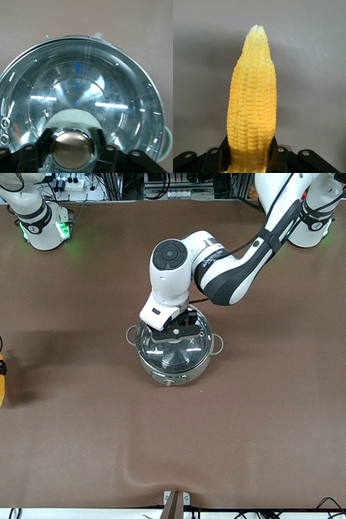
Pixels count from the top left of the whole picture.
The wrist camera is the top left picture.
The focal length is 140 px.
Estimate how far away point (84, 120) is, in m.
0.160
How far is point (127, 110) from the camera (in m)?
0.212
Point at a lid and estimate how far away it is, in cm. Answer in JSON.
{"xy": [75, 90], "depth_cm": 21.7}
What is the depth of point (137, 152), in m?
0.107
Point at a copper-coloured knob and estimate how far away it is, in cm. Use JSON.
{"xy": [72, 148], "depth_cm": 13.5}
